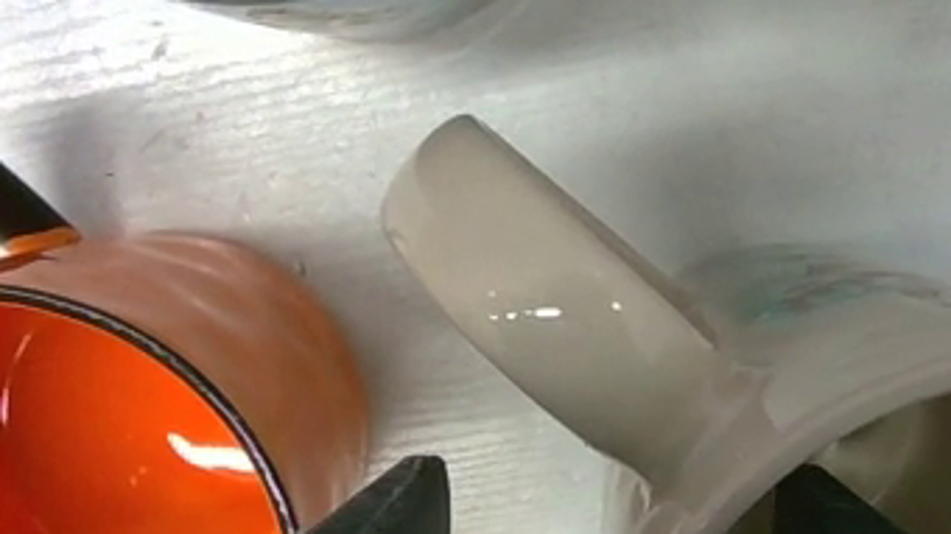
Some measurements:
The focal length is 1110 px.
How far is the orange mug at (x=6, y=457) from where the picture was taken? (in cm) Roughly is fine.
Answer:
23 cm
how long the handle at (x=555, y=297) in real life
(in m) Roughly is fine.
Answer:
0.05 m
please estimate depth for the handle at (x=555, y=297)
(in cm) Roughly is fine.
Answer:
12 cm
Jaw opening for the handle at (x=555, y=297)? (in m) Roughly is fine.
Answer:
0.02 m
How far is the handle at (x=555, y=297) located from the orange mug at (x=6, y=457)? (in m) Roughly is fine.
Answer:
0.16 m
